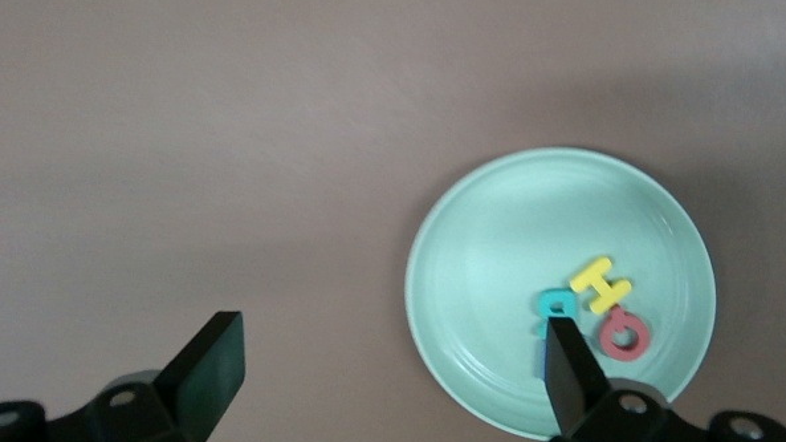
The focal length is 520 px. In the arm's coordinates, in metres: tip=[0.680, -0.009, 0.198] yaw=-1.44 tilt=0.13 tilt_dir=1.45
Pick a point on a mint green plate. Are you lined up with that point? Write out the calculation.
Mint green plate: pixel (528, 218)
Spot straight below the gripper: (449, 221)
Gap right in the picture ~ 0.055 m
Gap up in the picture ~ 0.001 m
Picture right, in the arm's axes = (cos(yaw), sin(yaw)) = (cos(-1.44), sin(-1.44)) = (0.130, -0.991)
Picture up, in the arm's axes = (-sin(yaw), cos(yaw)) = (0.991, 0.130)
Move = gap right * picture right + gap up * picture up = 0.055 * (0.130, -0.991) + 0.001 * (0.991, 0.130) = (0.008, -0.054) m
Target = tip + move = (0.680, -0.009) + (0.008, -0.054) = (0.688, -0.063) m
Length of the move = sqrt(0.008**2 + (-0.054)**2) = 0.055 m
Lined up (within 0.02 m)? 0.055 >= 0.02, so no
